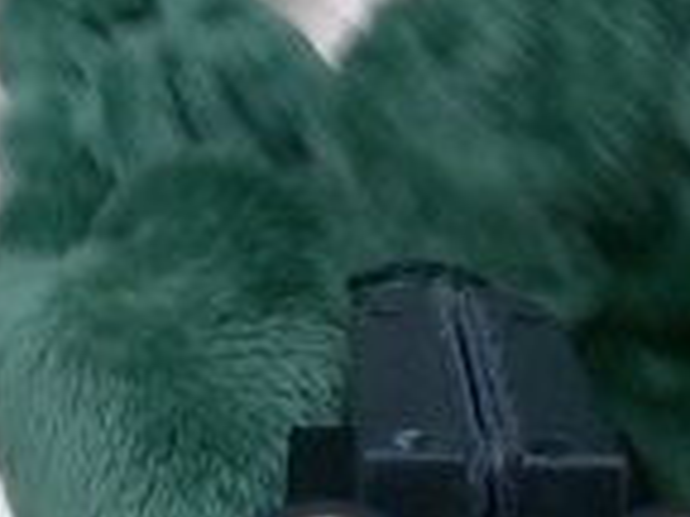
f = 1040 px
* **nearer of the spot at pixel (400,442) and the fabric at (218,198):** the spot at pixel (400,442)
* **which farther the spot at pixel (83,64) vs the spot at pixel (500,184):** the spot at pixel (83,64)
* **farther from lens, the spot at pixel (519,452) or the spot at pixel (385,203):** the spot at pixel (385,203)
* **viewer distance to the spot at pixel (280,227):** 0.16 m
* **camera depth of the spot at pixel (524,275):** 0.13 m
* **3D dist the fabric at (218,198) to the spot at pixel (500,184):** 0.06 m
* **3D distance between the spot at pixel (519,452) and the spot at pixel (400,442):** 0.01 m
